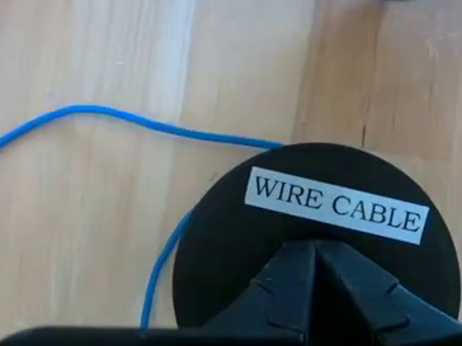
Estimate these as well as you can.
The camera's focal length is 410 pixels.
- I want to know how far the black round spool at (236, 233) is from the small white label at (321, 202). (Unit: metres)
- 0.022 m.
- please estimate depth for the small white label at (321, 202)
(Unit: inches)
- 3.9 in.
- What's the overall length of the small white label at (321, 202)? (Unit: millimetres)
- 45 mm.
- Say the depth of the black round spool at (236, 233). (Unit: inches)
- 4.0 in.
